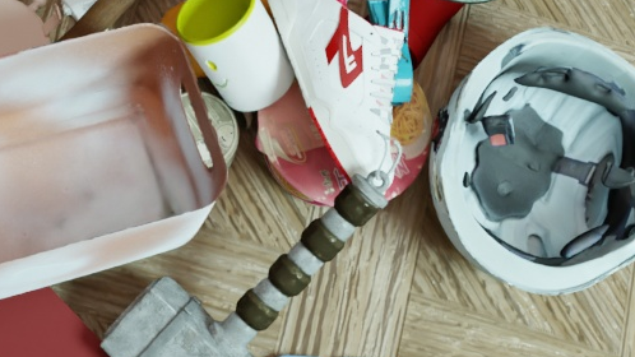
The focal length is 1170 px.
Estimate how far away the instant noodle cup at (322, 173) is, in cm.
119.7
